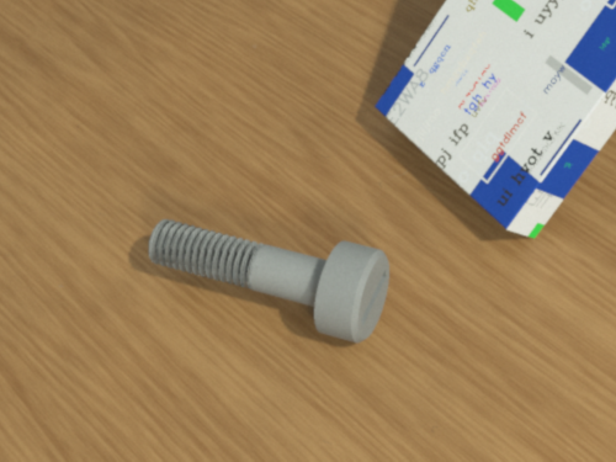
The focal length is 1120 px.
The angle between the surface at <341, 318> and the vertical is 19°.
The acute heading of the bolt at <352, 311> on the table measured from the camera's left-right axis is 24°.
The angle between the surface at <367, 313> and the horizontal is 90°.
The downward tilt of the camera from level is 48°.
